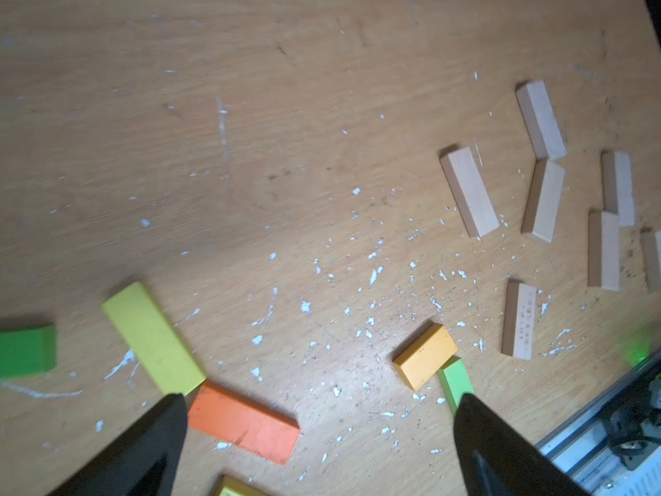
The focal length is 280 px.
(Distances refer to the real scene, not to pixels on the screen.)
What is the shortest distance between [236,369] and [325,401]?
85 mm

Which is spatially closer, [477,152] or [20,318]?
[20,318]

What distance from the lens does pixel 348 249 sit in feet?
0.89

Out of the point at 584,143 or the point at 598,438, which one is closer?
the point at 598,438

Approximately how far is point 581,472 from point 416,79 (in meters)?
0.46

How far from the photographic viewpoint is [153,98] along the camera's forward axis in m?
0.23

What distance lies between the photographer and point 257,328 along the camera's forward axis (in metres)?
0.24

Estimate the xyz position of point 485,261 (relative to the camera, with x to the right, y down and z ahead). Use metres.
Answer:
(0.171, 0.014, 0.321)

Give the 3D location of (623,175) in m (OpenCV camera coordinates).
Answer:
(0.378, -0.089, 0.385)

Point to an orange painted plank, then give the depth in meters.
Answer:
(243,423), 0.216 meters

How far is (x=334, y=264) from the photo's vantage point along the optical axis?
0.27 m

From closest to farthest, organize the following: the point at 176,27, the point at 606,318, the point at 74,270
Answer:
the point at 74,270, the point at 176,27, the point at 606,318

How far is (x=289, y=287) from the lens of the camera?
25.0 centimetres

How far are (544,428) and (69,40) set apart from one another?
1.899 ft

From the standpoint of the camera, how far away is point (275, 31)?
0.27 meters

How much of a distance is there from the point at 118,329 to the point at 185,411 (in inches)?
5.87

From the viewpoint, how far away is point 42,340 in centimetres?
18.0

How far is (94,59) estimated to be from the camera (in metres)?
0.22
